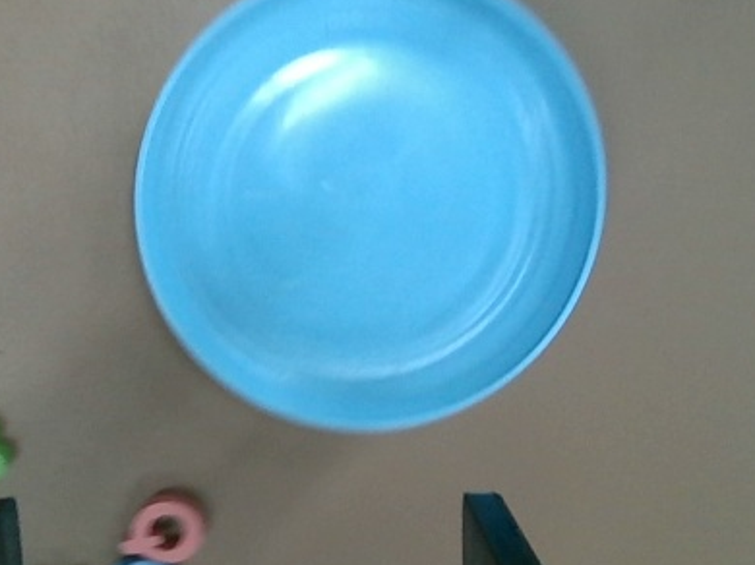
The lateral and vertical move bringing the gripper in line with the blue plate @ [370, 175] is 4.8 cm right and 6.7 cm up.
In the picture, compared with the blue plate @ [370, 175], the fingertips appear lower.
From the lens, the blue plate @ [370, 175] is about 33.2 cm away.
